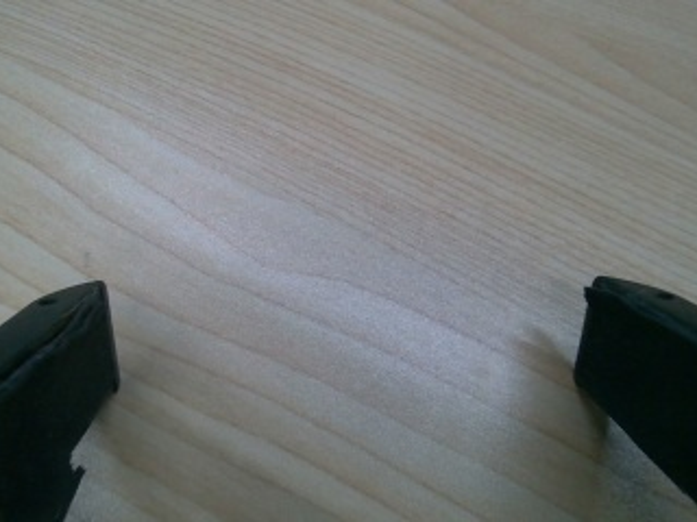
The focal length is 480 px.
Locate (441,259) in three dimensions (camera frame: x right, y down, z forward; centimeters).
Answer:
(2.1, 0.0, 11.4)

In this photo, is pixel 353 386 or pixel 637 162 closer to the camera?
pixel 353 386

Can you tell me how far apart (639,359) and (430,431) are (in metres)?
0.039

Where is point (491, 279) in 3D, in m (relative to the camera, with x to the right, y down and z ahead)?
(0.032, 0.004, 0.112)

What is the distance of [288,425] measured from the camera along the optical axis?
94mm

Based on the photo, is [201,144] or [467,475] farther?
[201,144]

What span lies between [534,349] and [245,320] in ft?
0.206

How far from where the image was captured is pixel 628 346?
78mm

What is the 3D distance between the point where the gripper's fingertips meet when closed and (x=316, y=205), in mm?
22

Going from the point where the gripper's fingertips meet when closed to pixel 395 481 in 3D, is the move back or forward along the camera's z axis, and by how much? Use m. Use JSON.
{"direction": "back", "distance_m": 0.021}

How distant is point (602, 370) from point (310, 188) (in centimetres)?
7.4

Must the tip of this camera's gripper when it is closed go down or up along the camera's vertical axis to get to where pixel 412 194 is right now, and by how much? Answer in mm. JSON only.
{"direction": "up", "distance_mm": 23}

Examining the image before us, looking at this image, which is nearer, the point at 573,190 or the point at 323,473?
the point at 323,473

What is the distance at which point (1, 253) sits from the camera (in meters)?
0.104

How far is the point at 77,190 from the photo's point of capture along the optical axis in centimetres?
11.3

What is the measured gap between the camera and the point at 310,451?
9.2cm

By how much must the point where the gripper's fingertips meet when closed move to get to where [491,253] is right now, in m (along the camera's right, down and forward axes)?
(0.035, -0.008, 0.003)

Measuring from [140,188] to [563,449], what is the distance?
0.366 feet

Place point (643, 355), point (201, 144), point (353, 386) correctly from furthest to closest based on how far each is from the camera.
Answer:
point (201, 144), point (353, 386), point (643, 355)

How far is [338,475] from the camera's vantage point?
0.091 metres

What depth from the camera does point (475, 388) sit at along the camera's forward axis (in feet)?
0.331

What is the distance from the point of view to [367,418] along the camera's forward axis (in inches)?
3.78

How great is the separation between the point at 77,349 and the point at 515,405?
0.083 metres

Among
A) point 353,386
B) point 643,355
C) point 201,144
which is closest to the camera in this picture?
point 643,355

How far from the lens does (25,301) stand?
100mm

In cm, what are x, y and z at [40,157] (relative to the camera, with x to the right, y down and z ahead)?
(-8.1, -2.7, 11.7)
